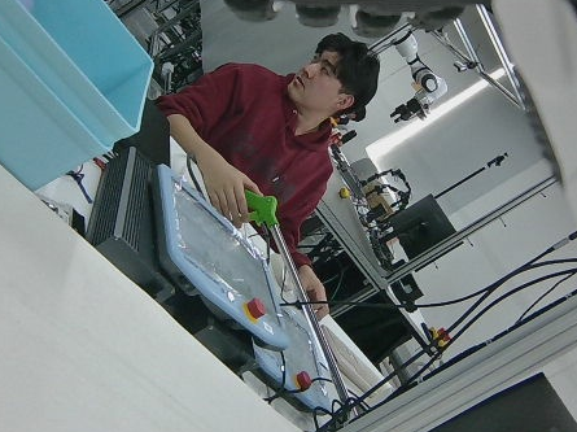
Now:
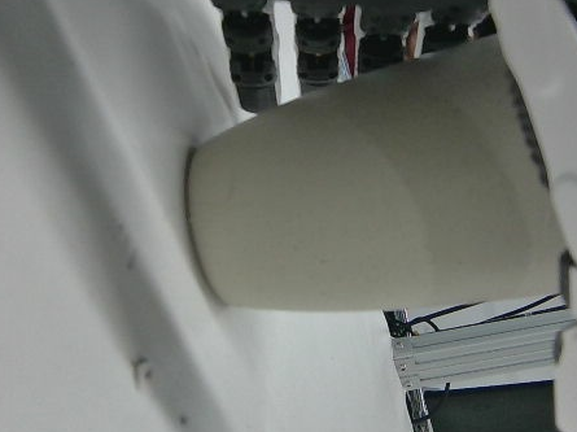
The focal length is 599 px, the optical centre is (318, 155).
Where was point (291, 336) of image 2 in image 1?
out of view
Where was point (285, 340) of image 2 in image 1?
out of view
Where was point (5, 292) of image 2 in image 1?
out of view
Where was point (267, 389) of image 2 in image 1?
out of view
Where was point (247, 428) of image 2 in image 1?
out of view
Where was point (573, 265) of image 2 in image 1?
on the gripper
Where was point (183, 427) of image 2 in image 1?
out of view
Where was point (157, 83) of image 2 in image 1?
out of view
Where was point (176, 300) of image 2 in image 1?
out of view
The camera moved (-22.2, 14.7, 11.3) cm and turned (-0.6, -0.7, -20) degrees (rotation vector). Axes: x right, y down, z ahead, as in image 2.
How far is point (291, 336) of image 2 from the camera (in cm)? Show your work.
Same point in image 1: out of view, so can't triangulate
Depth ≈ 25.8 cm
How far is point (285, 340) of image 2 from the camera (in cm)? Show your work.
Same point in image 1: out of view, so can't triangulate
Depth ≈ 24.8 cm
